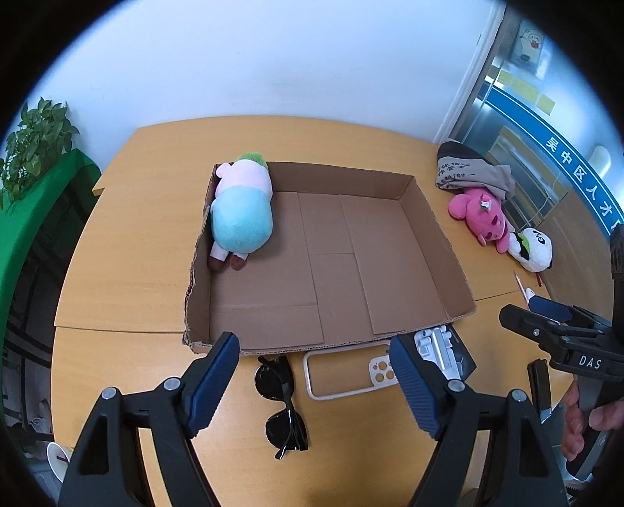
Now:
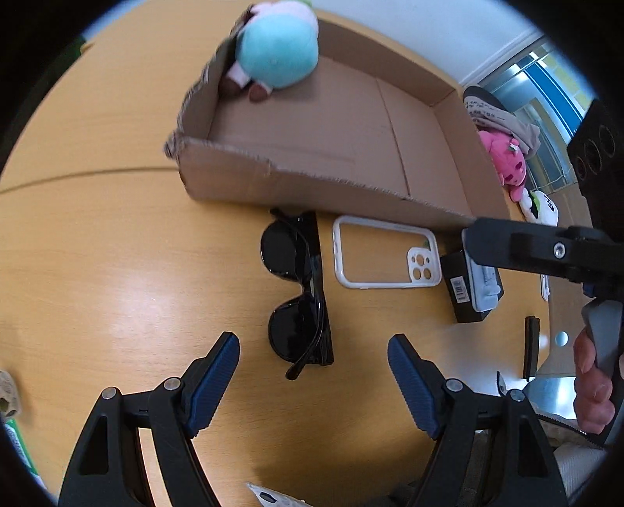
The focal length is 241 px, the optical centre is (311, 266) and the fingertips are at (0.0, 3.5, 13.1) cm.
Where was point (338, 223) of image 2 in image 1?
[306, 357]
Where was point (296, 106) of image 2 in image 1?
[268, 263]
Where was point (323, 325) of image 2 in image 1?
[296, 422]
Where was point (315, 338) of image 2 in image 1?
[291, 430]
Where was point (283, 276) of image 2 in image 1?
[271, 398]
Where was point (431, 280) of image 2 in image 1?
[395, 379]
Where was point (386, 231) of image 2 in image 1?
[349, 351]
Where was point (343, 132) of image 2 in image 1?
[307, 276]
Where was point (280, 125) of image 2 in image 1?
[257, 286]
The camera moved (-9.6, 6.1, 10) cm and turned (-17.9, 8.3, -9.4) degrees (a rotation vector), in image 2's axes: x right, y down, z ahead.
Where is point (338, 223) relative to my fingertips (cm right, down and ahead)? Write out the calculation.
Match in image 1: (306, 357)
Lens distortion: small
Without the rotation = (306, 357) rotated by (17.9, -8.3, 9.4) degrees = (264, 274)
Disparity in x = 264 - 338 = -74 px
Pixels from centre = 264 - 311 = -47 px
Depth = (focal length * move right - pixels from centre * move ahead) / disparity = (241 * (-9.6) - (-47) * 10) / (-74) = (-2313.6 - (-470)) / (-74) = -1843.6 / (-74) = 24.9 cm
Right of the camera = (x - centre x) * depth / focal length = (338 - 311) * 24.9 / 241 = 2.8 cm
Down from the camera = (y - centre y) * depth / focal length = (223 - 266) * 24.9 / 241 = -4.4 cm
From the fingertips = (right, down, depth) - fingertips = (2.8, -4.4, 24.9) - (0.0, 3.5, 13.1) = (2.8, -7.9, 11.8) cm
Between the fingers? no
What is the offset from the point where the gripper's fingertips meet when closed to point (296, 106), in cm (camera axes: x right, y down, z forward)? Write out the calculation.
Match in image 1: (268, 263)
Lens distortion: too large to triangulate
Estimated depth ≈ 25.1 cm
Right of the camera ≈ -1.8 cm
Down from the camera ≈ -19.8 cm
From the fingertips = (right, down, depth) - fingertips = (-1.8, -19.8, 25.1) - (0.0, 3.5, 13.1) = (-1.8, -23.3, 12.0) cm
Between the fingers? no
